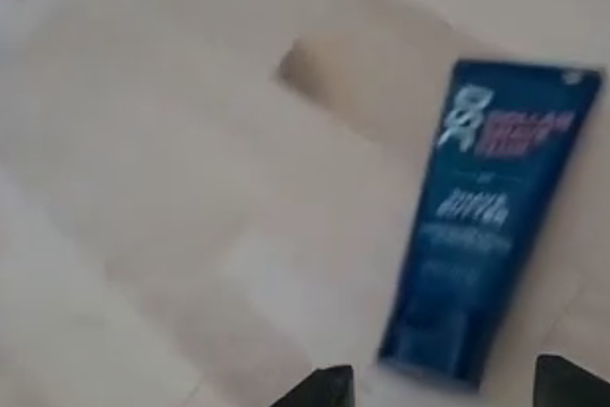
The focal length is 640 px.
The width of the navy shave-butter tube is 3.4 centimeters.
